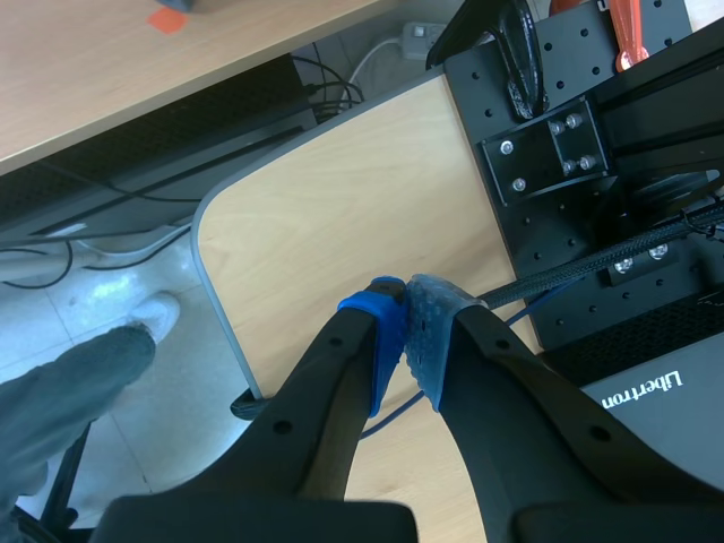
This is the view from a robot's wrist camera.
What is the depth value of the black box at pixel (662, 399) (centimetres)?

30.9

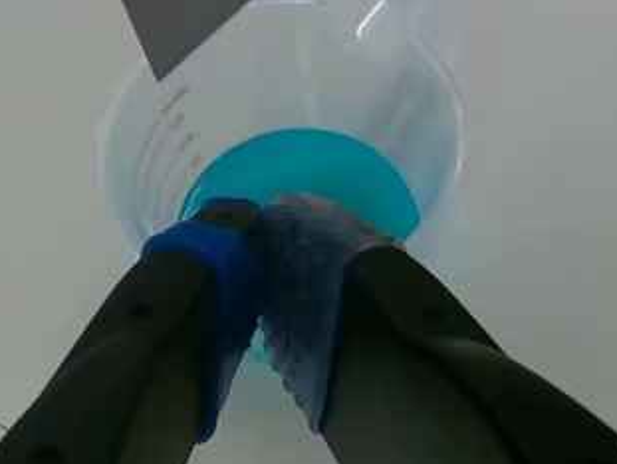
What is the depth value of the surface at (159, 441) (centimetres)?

8.7

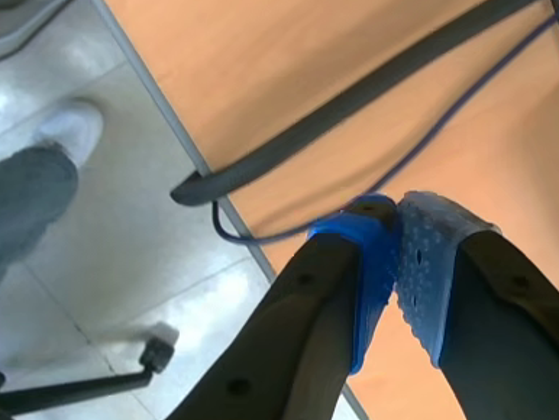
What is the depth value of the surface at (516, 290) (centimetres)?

8.6

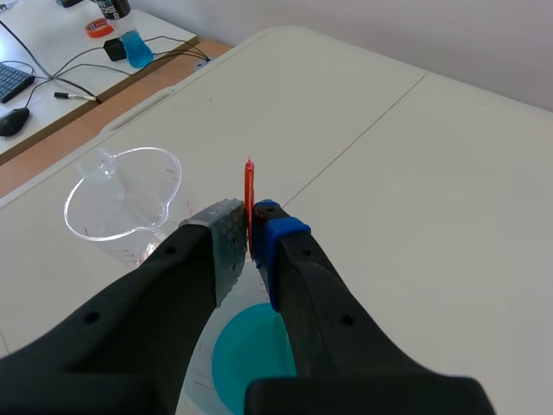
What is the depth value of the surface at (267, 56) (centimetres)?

49.6

